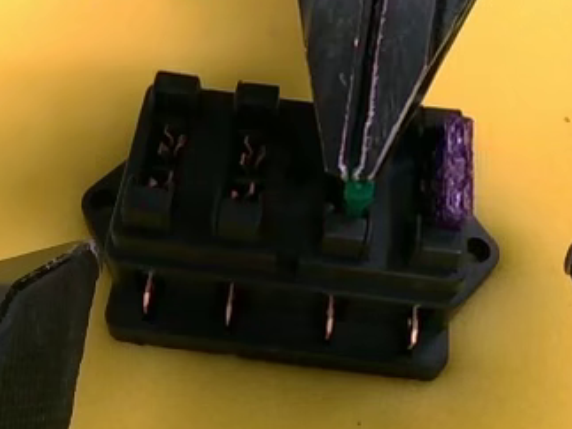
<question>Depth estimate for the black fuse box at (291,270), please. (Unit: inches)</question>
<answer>4.6 in</answer>
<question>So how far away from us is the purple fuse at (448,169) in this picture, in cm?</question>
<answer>10.9 cm</answer>
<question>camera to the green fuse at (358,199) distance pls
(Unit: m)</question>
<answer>0.111 m</answer>
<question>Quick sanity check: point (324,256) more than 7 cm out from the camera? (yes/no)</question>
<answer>yes</answer>
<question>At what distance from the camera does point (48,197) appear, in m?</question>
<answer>0.147 m</answer>
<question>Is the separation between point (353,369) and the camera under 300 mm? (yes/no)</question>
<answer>yes</answer>
